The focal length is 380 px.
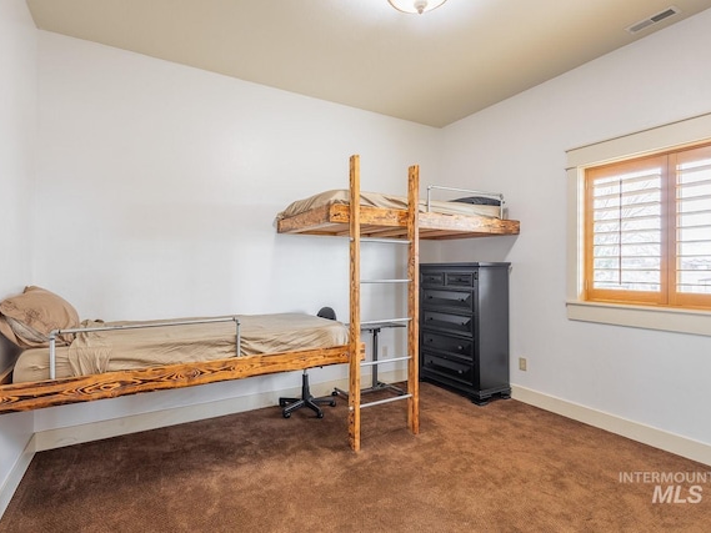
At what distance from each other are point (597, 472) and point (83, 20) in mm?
4512

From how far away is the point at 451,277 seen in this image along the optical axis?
390cm

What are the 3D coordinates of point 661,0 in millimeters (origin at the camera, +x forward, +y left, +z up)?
(2439, -1903, 1659)

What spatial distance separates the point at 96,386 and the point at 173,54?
254 centimetres

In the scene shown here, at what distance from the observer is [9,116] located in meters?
2.04

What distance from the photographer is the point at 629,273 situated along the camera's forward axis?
309cm

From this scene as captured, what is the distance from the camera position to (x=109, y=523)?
6.10 feet

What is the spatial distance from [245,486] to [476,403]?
7.46 ft

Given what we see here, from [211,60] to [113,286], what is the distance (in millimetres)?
1979

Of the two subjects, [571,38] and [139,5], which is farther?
[571,38]

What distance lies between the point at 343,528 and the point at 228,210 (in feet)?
8.40

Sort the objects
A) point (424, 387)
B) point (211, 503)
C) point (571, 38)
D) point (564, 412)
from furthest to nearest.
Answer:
point (424, 387)
point (564, 412)
point (571, 38)
point (211, 503)

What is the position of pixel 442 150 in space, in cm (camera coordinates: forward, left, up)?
(471, -107, 143)

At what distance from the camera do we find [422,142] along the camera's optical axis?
4.58 m

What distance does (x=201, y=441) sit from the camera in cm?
279

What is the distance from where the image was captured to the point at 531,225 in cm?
370

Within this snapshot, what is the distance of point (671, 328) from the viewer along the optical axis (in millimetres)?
2736

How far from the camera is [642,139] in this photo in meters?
2.89

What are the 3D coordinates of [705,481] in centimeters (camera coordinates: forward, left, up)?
(237, -211, -130)

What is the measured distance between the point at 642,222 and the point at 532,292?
1.04 meters

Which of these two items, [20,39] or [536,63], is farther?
[536,63]

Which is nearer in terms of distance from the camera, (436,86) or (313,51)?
(313,51)

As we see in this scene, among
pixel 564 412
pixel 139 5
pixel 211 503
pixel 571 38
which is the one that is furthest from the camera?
pixel 564 412
